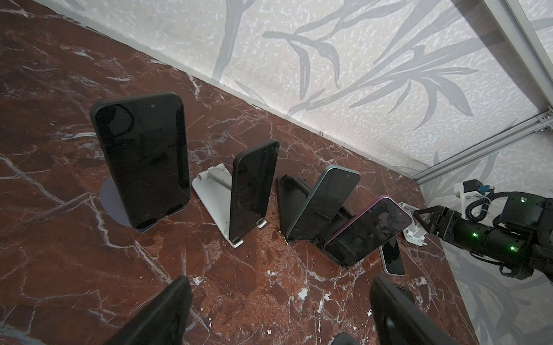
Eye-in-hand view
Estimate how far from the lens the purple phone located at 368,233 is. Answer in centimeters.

Along the camera's viewing axis, the purple phone located at 368,233 is 35.0 cm out.

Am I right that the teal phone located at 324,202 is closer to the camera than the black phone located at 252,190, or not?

No

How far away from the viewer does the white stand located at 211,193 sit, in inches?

Seen from the camera, the white stand located at 211,193 lies at a depth of 12.8 in.

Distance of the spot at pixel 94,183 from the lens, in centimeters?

In camera coordinates, the spot at pixel 94,183 has a depth of 26.7 cm.

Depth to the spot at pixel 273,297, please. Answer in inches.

The camera sees the spot at pixel 273,297 at a depth of 12.4 in.

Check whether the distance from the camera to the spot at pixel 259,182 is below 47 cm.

Yes

